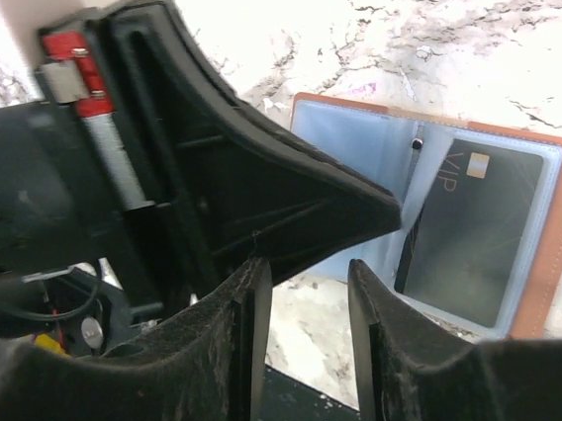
From the camera's point of view, is the spot at pixel <336, 48> more than 310 mm away? Format: JSON
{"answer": false}
From the camera's point of view, is the spot at pixel <143, 284> more than 60 mm away? Format: JSON
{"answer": true}
From the camera's point of view, is the spot at pixel <211, 35> more than 570 mm away? Format: JSON
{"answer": false}
From the camera's point of view, is the spot at pixel <385, 355> more than 50 mm away? Format: JSON
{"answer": true}
